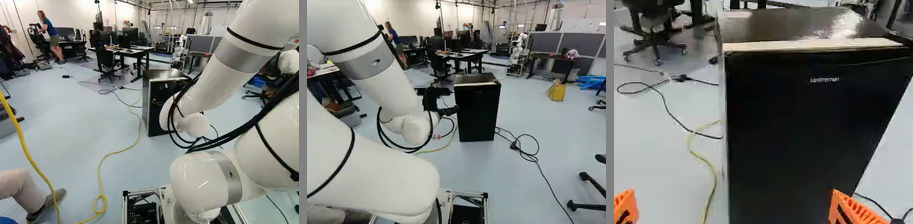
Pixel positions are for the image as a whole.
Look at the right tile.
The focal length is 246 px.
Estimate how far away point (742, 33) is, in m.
0.650
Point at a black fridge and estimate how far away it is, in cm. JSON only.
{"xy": [816, 135], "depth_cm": 69.3}
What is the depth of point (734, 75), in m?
0.561
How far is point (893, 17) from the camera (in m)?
2.931
